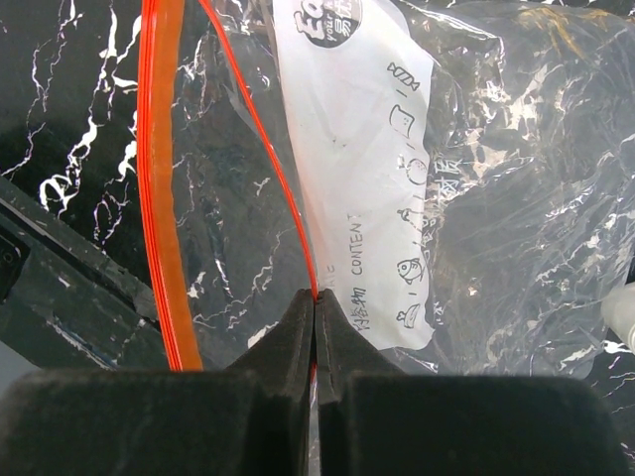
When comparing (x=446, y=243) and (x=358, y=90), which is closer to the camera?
(x=358, y=90)

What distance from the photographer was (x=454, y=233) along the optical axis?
0.292m

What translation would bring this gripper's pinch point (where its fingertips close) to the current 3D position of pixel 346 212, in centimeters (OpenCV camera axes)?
(1.1, -3.0, 0.4)

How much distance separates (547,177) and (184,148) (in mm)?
244

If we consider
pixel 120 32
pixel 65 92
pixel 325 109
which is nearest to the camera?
pixel 325 109

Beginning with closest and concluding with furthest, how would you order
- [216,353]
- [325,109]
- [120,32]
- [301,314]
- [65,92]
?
1. [301,314]
2. [325,109]
3. [120,32]
4. [65,92]
5. [216,353]

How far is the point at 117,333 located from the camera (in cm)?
37.8

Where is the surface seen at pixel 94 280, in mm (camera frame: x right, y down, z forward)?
(-190, 36, 366)

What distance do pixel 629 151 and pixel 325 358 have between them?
0.261m

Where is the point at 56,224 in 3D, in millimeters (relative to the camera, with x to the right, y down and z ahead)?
(-214, -11, 352)

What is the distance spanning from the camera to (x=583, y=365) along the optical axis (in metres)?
0.303

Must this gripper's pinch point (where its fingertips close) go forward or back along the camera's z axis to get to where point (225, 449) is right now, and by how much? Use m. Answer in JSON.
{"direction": "back", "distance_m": 0.118}

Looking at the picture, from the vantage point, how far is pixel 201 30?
28.1 cm

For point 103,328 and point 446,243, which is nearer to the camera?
point 446,243

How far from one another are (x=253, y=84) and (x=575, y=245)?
23.6 centimetres

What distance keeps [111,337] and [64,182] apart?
0.459 feet

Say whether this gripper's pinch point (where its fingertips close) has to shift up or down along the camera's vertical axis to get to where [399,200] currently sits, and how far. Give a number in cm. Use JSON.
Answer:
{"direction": "up", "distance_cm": 3.4}

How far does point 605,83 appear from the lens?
0.246 m

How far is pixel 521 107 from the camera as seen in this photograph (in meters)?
0.258

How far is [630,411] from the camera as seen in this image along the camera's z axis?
308 mm

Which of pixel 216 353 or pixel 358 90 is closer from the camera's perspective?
pixel 358 90

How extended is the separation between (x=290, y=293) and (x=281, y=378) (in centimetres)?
25.6

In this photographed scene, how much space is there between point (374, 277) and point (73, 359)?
355 mm

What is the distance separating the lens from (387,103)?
0.149 m

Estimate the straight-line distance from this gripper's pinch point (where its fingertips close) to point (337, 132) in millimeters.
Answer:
58

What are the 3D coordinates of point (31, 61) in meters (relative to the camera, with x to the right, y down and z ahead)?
(-0.205, -0.126, 0.308)

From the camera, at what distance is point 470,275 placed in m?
0.299
